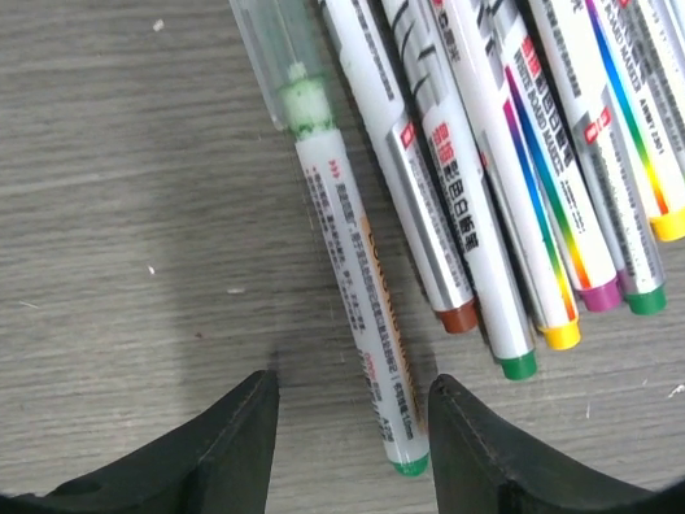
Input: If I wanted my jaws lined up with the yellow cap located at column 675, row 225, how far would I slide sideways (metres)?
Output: 0.079 right
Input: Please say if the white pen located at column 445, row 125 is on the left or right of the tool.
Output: right
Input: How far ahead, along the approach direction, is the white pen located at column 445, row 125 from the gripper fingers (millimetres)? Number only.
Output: 31
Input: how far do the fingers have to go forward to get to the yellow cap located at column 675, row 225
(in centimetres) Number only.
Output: 2.1
